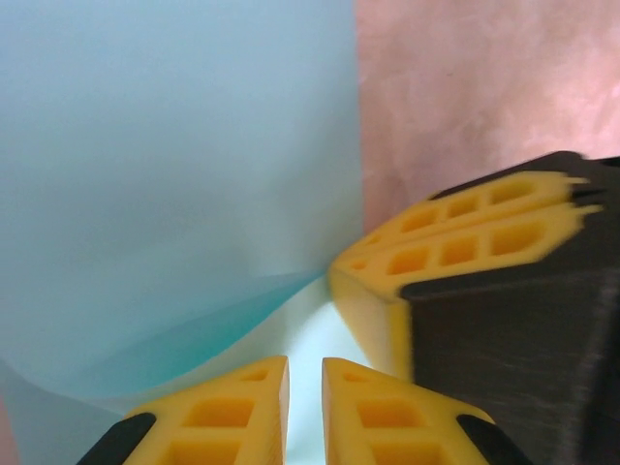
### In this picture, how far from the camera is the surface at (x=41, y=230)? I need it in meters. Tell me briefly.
The surface at (x=41, y=230) lies at roughly 0.073 m from the camera.

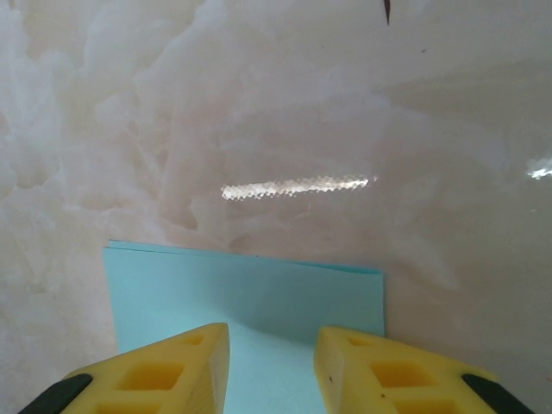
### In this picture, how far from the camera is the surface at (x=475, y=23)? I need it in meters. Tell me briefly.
The surface at (x=475, y=23) lies at roughly 0.065 m from the camera.

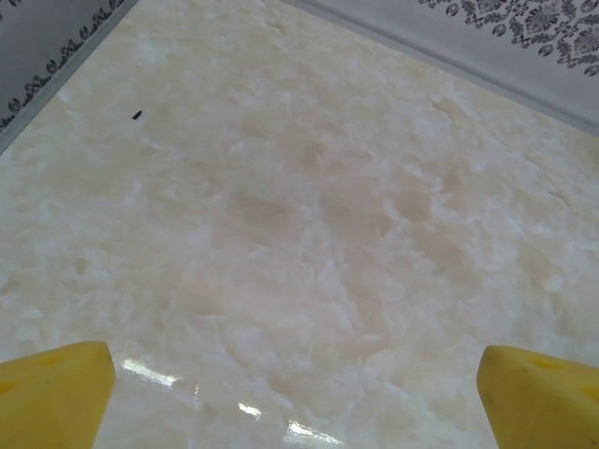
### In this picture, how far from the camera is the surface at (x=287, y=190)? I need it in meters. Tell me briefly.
The surface at (x=287, y=190) lies at roughly 0.340 m from the camera.

